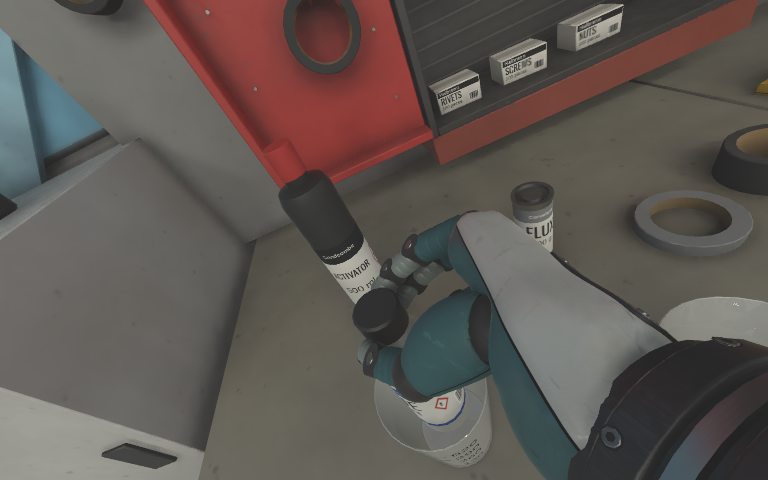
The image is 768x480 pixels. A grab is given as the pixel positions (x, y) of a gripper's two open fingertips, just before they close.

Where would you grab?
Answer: [[712, 229], [761, 238]]

